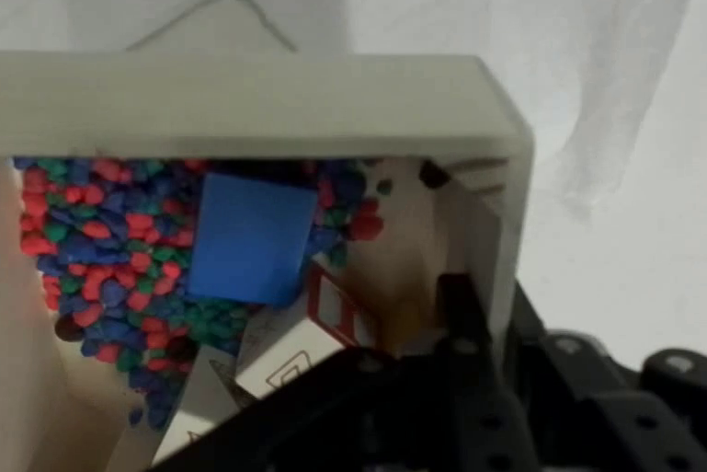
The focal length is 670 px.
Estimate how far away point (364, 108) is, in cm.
14.1
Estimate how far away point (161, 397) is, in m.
0.239
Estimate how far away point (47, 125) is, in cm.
12.6
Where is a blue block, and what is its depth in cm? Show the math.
Location: (255, 220)
Opposite edges: (194, 232), (304, 251)
Apparent size = sqrt((304 - 194)**2 + (251 - 232)**2) = 112 px
Physical size ~ 3.3 cm
Distance from the camera = focal length * physical size / apparent size = 670 * 3.3 / 112 = 19.7 cm
